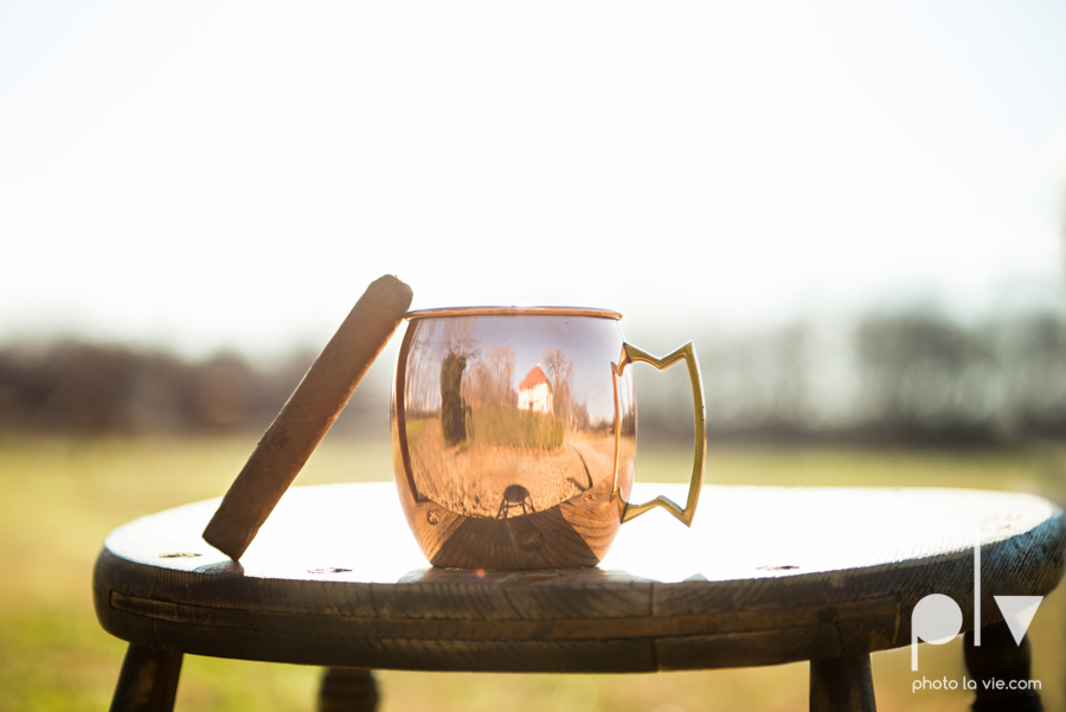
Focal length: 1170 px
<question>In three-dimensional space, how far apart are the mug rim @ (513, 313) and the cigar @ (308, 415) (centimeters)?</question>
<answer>approx. 9.6 cm</answer>
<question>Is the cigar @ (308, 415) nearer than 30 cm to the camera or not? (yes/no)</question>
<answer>no</answer>
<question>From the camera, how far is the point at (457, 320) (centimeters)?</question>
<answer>approx. 44.2 cm</answer>
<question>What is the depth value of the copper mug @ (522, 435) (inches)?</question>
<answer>approx. 16.9 in</answer>
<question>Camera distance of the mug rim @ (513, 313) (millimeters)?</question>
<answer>approx. 437 mm</answer>
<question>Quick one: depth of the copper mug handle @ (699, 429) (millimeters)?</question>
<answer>approx. 458 mm</answer>
